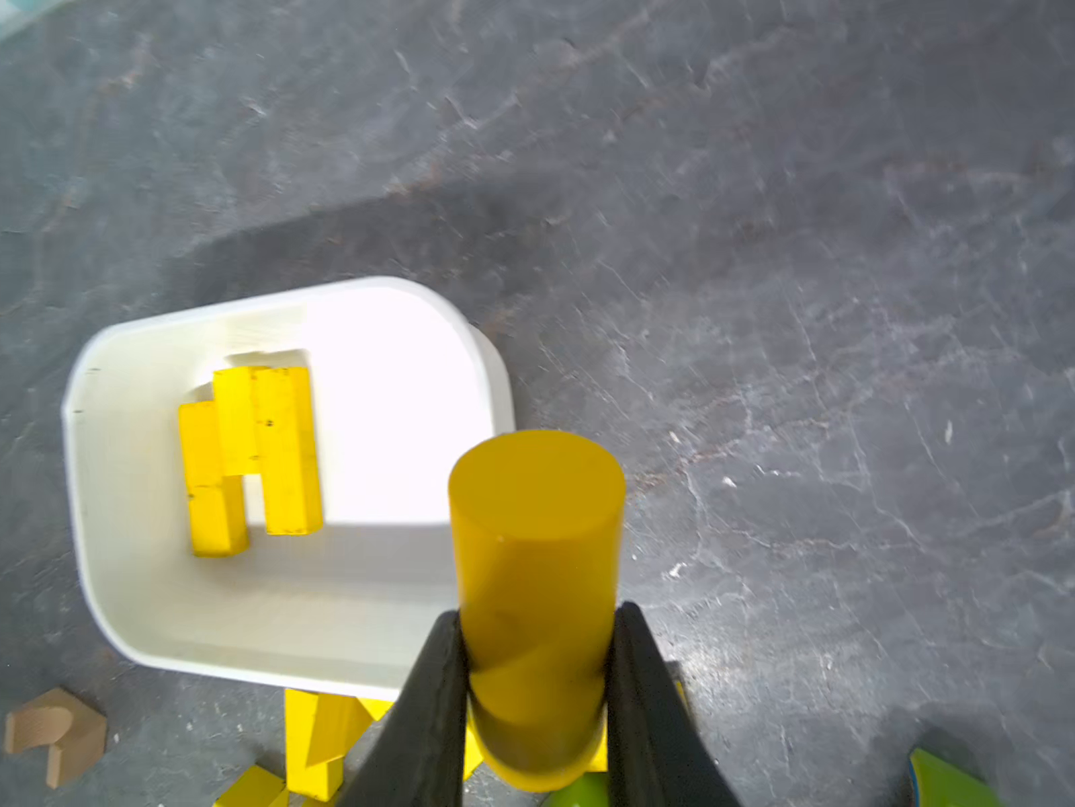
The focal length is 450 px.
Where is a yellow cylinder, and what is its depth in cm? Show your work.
Pixel: (535, 485)
Edge pixels: (460, 611), (613, 611)
Span in the image = 613 - 460 = 153 px
True span: about 2.6 cm
Distance from the camera = focal length * true span / span in the image = 450 * 2.6 / 153 = 7.6 cm
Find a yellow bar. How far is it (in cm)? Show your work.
Pixel: (218, 522)
Edge pixels: (185, 482), (236, 476)
Span in the image = sqrt((236 - 185)^2 + (482 - 476)^2) = 51 px
True span: about 3.2 cm
Distance from the camera = focal length * true span / span in the image = 450 * 3.2 / 51 = 28.2 cm
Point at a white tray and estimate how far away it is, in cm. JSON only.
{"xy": [316, 612], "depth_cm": 25.4}
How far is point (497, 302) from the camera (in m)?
0.24
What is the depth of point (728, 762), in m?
0.21
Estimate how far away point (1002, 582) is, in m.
0.18
